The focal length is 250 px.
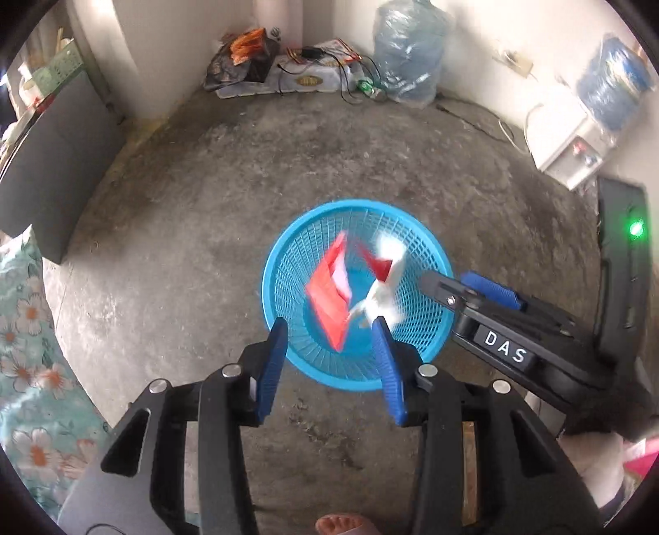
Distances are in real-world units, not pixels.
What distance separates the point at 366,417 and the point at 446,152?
76.8cm

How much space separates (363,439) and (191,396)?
1.607 ft

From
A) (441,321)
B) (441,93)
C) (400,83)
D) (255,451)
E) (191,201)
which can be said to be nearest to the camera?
(441,321)

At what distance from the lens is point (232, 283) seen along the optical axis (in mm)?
524

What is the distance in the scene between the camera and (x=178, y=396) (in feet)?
0.228

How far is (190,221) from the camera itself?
570 millimetres

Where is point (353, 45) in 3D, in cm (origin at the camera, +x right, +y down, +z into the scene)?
(8.9, -88.8, 75.3)

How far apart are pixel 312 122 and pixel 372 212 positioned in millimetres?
510

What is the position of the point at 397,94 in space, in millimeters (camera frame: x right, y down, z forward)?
(237, -596, 739)

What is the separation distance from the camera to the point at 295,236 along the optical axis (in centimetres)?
33.7

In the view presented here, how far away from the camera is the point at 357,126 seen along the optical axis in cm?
70.2

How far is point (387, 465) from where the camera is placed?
0.403m

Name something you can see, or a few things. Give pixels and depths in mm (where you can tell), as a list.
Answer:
- crumpled red plastic wrapper (329, 296)
- bare concrete floor (197, 230): 563 mm

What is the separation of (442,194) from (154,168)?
884 millimetres

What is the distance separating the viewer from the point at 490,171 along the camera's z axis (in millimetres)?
685

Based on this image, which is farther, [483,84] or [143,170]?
[483,84]

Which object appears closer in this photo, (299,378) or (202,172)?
(299,378)

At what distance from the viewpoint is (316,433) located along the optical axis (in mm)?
427
